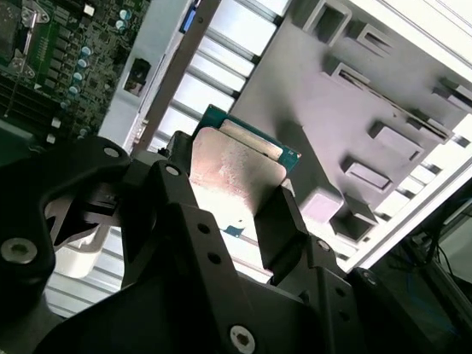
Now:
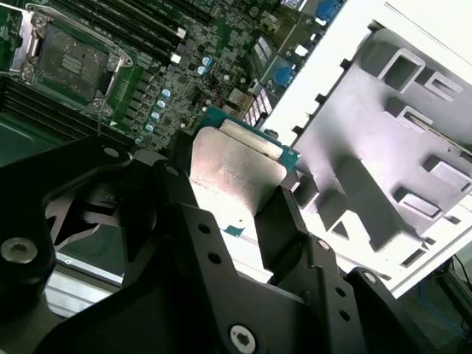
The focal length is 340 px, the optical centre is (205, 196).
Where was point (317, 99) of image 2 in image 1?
[252, 60]
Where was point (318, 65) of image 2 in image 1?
out of view
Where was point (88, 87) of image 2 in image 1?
[5, 45]
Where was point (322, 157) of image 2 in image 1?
[263, 124]
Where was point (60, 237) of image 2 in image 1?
on the gripper
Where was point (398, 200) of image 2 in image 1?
[344, 170]
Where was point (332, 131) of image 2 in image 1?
[271, 96]
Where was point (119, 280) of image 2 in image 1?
hidden
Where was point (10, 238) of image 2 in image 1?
on the gripper
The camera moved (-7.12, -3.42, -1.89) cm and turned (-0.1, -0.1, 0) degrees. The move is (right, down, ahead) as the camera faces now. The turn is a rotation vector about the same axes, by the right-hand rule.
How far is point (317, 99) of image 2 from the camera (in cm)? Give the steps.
Same point in image 1: (252, 60)
Lens distortion: small
Without the rotation = (252, 60) rotated by (0.1, 0.1, 0) degrees = (253, 59)
Disparity in x = 253 - 317 = -64 px
Pixels from centre = 253 - 205 = 48 px
Depth = (focal length × move right - pixels from centre × move ahead) / disparity = (340 × (-7.12) - 48 × (-1.89)) / (-64) = (-2420.8 - (-90.72)) / (-64) = -2330.08 / (-64) = 36.4 cm
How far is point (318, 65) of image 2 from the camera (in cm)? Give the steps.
Same point in image 1: out of view, so can't triangulate
Estimated depth ≈ 17.5 cm
